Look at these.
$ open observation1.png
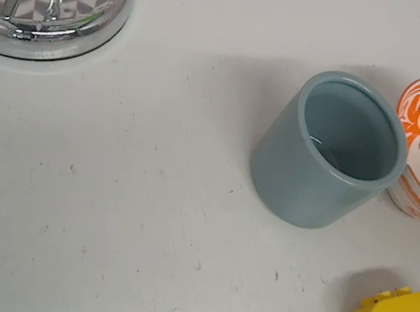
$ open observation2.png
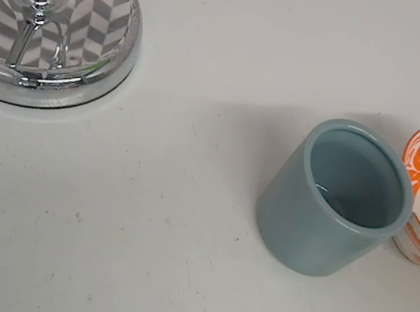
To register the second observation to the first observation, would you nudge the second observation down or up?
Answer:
Up
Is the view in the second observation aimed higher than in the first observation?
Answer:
Yes
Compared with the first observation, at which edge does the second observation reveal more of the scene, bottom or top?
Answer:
Top
